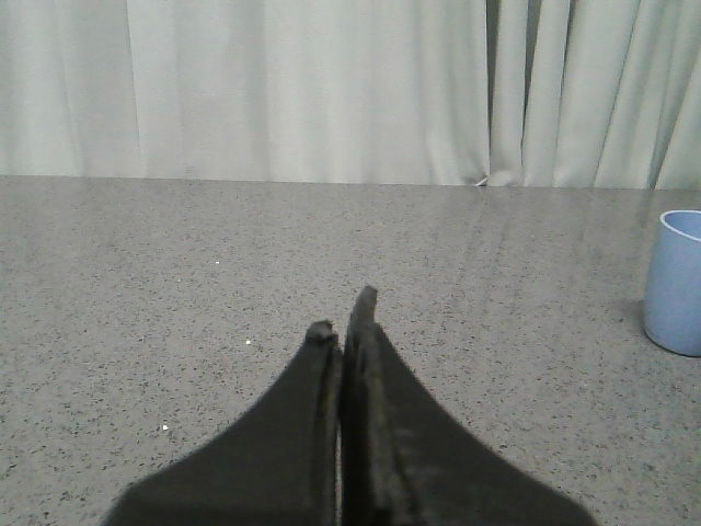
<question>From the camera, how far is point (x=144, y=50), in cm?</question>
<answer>Somewhere near 73 cm.</answer>
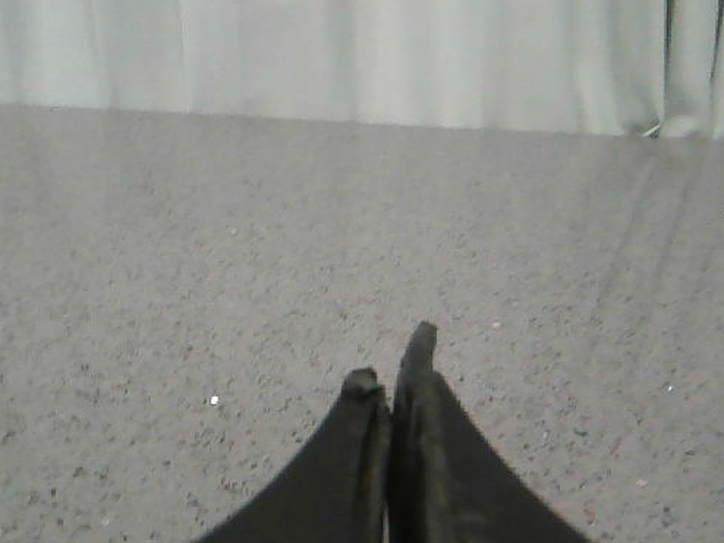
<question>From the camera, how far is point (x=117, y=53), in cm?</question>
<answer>Somewhere near 78 cm.</answer>
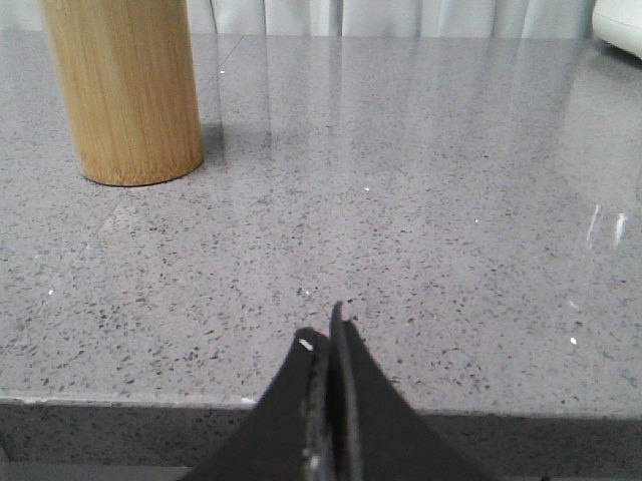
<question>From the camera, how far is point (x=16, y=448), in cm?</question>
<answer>Somewhere near 19 cm.</answer>
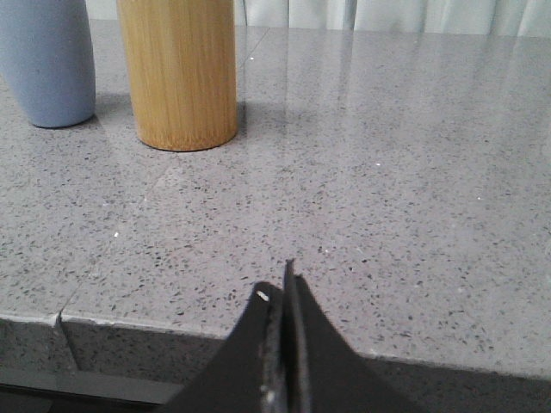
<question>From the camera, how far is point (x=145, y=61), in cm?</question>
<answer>Somewhere near 29 cm.</answer>
